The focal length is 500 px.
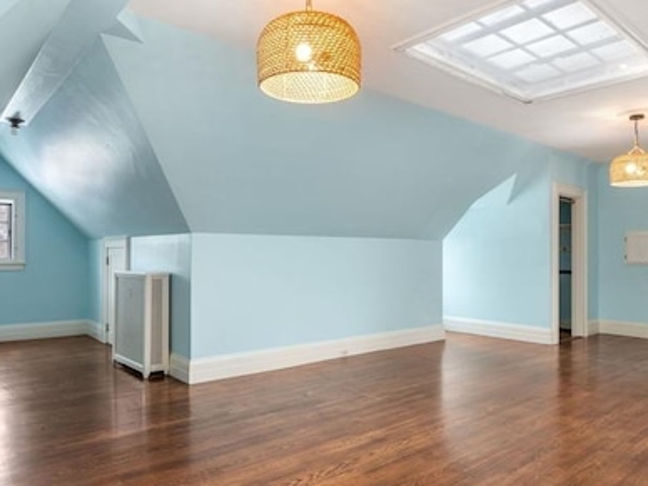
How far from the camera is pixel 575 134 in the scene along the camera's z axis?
18.1ft

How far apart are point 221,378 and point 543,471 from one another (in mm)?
2870

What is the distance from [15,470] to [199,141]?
240 centimetres

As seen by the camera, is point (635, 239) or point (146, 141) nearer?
point (146, 141)

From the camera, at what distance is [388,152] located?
4.75m

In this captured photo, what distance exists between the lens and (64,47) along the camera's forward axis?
9.93 feet

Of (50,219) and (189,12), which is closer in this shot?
(189,12)

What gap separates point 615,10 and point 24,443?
4.29 meters

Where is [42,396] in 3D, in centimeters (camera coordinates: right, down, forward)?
(-233, 127, 411)

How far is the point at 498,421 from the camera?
137 inches

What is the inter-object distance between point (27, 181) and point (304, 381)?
5.16m

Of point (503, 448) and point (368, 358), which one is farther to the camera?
point (368, 358)

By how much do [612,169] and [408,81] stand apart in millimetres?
2264

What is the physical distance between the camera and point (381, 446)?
3.02m

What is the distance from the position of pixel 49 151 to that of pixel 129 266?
4.92ft

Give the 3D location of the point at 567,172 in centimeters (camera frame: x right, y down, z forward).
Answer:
(326, -94, 676)

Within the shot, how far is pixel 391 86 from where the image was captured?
3956mm

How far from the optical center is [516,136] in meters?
5.55

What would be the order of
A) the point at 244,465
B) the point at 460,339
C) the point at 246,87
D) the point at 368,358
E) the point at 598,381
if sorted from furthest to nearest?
the point at 460,339 → the point at 368,358 → the point at 598,381 → the point at 246,87 → the point at 244,465

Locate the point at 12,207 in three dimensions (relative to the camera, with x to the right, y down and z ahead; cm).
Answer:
(-436, -49, 698)

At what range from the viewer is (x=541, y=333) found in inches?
253

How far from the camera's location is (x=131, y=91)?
10.7ft

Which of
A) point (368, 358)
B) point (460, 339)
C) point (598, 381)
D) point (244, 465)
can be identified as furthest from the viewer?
point (460, 339)
